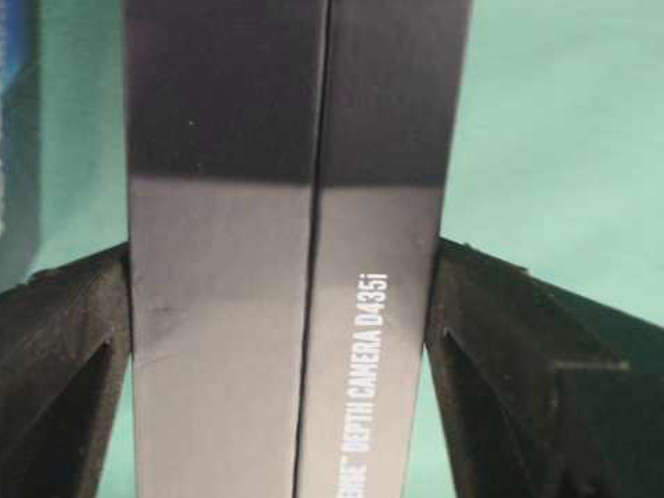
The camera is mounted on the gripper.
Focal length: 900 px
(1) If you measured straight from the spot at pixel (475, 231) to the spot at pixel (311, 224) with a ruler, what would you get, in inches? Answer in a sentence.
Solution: distance from the spot at pixel (475, 231) to the spot at pixel (311, 224) is roughly 6 in
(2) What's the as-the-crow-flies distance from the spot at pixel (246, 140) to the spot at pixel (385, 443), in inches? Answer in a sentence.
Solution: Taking depth into account, the spot at pixel (246, 140) and the spot at pixel (385, 443) are 2 in apart.
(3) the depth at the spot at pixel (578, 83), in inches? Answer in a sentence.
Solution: Measured from the camera, the spot at pixel (578, 83) is 10 in away.
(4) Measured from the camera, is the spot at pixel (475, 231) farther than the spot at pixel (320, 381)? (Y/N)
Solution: Y.
